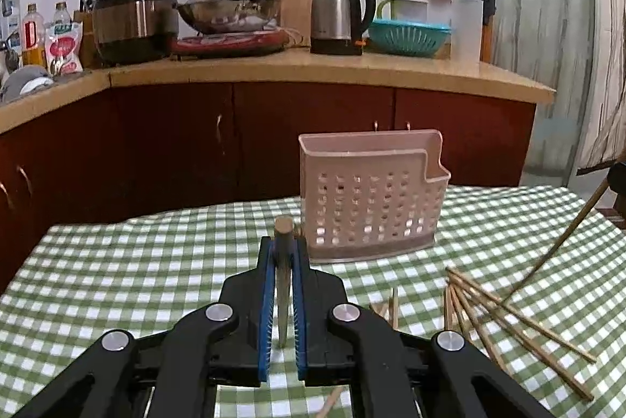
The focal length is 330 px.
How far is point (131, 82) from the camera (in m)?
0.776
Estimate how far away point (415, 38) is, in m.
0.883
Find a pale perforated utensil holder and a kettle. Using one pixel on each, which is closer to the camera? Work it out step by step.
Pale perforated utensil holder: pixel (372, 188), depth: about 36.2 cm
Kettle: pixel (339, 22), depth: about 83.3 cm
Compare the depths: 36.2 < 83.3
Closer: pale perforated utensil holder
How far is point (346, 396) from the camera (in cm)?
23.1
